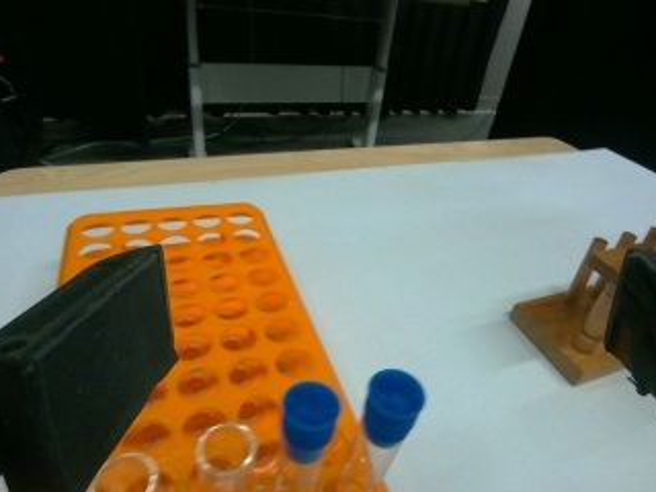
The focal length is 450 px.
Input: How far apart, point to point, are the orange rack located at <208, 308> and point <288, 382>, in centimetres? Answer in a sentence.
Output: I get 6.5 cm.
Input: So how far away from us is the orange rack located at <208, 308> in this picture, in centimetres? Answer in a sentence.
Output: Its depth is about 24.2 cm.
Input: Estimate depth: point <406, 103>. (Unit: centimetres) Answer in a sentence.
Output: Its depth is about 252.2 cm.
Input: In three-dimensional space, how far apart are point <281, 124> and point <406, 103>, in centimetres? Tell me briefly.
Output: Around 75.7 cm.
Input: Find the depth of point <423, 380>. (Unit: centimetres) Tell me briefly.
Output: Around 27.7 cm.
Input: How far back from the lens is point <288, 382>, in centimetres? Answer in a sentence.
Output: Point <288, 382> sits about 20.8 cm away.
Input: i need the depth for point <281, 124>
(Unit: centimetres) Answer in a sentence.
Output: The depth is 225.8 cm.
Input: Say which is more distant from the camera: point <101, 68> or point <247, 302>. Answer in a sentence.
Output: Point <101, 68>, it's more distant.
